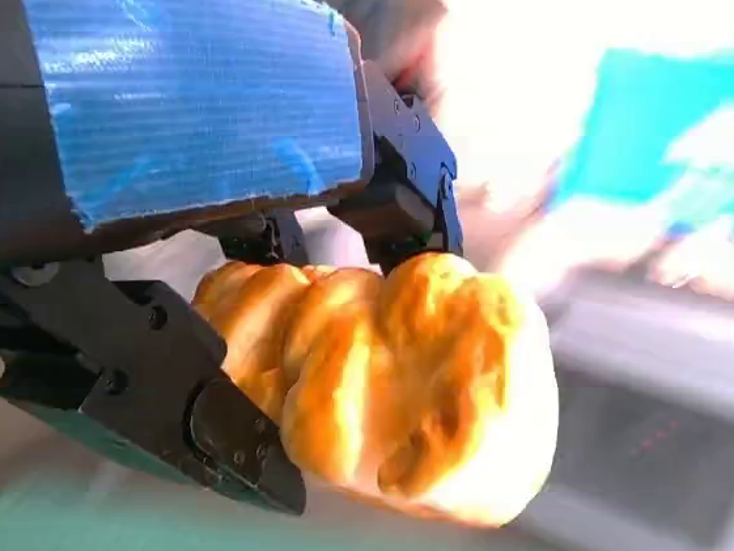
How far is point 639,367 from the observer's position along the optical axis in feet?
2.819

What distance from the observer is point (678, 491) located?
2.767 feet

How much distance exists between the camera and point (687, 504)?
0.842m

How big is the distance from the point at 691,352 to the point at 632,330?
0.310 feet

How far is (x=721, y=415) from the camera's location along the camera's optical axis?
835mm

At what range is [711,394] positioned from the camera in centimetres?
83.6

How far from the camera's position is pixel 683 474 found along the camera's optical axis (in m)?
0.844

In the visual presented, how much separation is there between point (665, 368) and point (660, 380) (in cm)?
2.1

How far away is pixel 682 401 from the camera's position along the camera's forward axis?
844 millimetres

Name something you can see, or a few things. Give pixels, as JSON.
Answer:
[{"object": "bread", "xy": [391, 386]}]

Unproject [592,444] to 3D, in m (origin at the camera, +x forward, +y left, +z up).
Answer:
(0.871, -0.380, -0.285)

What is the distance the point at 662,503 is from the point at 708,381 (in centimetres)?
21.3

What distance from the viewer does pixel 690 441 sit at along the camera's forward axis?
84.4cm

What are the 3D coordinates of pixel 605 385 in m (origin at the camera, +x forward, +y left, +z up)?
(0.870, -0.402, -0.186)
